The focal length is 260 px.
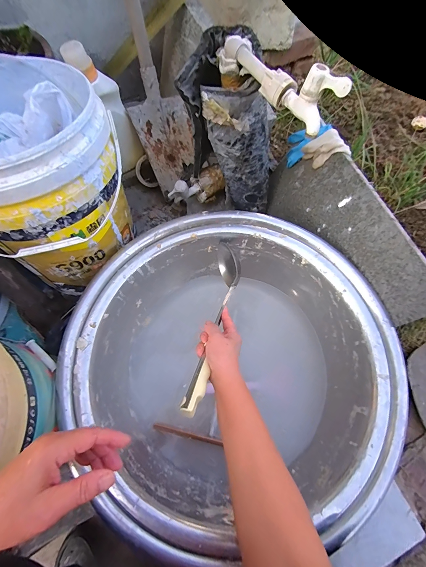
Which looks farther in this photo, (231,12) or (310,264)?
(231,12)

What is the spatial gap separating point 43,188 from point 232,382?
0.39m

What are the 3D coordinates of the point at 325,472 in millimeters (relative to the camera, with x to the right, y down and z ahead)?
(192, 324, 440)

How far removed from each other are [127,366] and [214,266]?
1.048 feet

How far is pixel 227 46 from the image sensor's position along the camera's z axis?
42.0 cm

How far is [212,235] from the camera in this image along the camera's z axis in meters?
0.58

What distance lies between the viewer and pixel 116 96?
63.2 centimetres

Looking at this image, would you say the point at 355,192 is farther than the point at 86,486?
Yes

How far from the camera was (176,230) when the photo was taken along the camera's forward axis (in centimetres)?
57.5

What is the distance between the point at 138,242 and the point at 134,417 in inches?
14.78

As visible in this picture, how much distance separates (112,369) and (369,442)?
491mm

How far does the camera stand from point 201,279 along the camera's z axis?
2.241 feet

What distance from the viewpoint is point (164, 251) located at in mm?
570

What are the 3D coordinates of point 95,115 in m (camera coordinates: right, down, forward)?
(-0.183, -0.262, 0.399)

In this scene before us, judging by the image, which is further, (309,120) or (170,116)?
(170,116)

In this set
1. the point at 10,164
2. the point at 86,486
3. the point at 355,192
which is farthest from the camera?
the point at 355,192

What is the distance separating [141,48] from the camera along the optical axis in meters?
0.62

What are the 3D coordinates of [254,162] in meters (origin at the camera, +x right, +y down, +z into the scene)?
(0.092, -0.271, 0.575)

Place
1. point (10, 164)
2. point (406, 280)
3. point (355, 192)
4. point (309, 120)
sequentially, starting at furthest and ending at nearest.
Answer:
point (355, 192)
point (406, 280)
point (309, 120)
point (10, 164)

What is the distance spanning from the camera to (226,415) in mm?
348

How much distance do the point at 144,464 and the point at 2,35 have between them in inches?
39.25

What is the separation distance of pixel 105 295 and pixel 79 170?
0.24 m

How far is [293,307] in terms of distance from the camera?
627 millimetres
